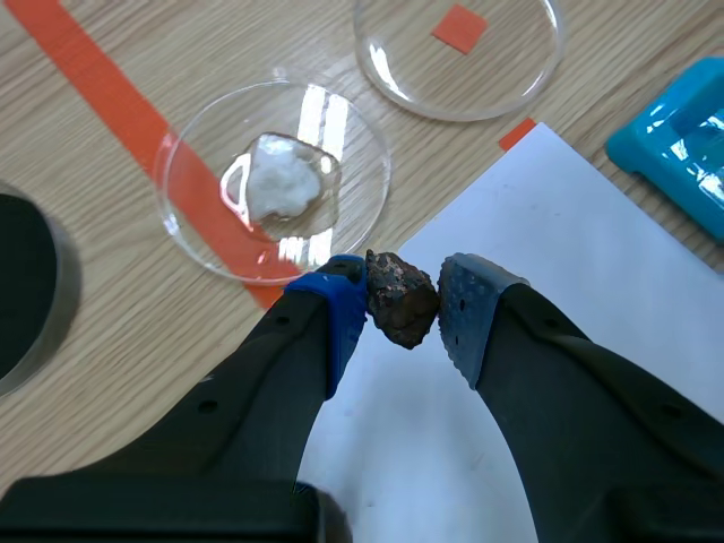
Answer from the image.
- does the petri dish @ 187,233 sit further than 0.13 m away from the lens
= yes
- Locate the dark mineral with one point.
= 398,298
